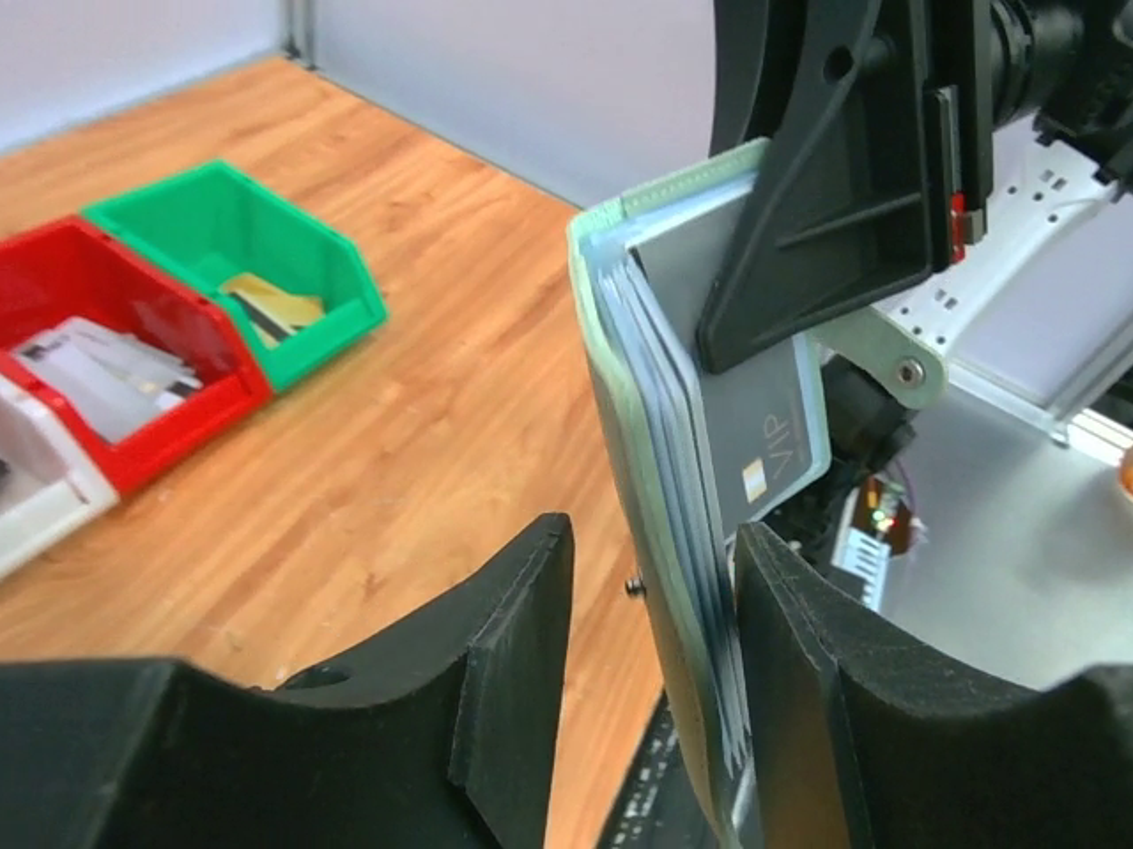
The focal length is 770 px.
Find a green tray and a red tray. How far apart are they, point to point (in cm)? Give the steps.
Green tray: pixel (213, 229), depth ≈ 62.8 cm
Red tray: pixel (61, 273), depth ≈ 53.3 cm
Gap across the image ≈ 7.8 cm
Depth gap = 62.8 - 53.3 = 9.5 cm
Distance = sqrt(gap across the image^2 + depth gap^2) = sqrt(7.8^2 + 9.5^2) = 12.3 cm
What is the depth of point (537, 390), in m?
0.663
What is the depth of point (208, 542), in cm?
48.8
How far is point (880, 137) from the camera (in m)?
0.208
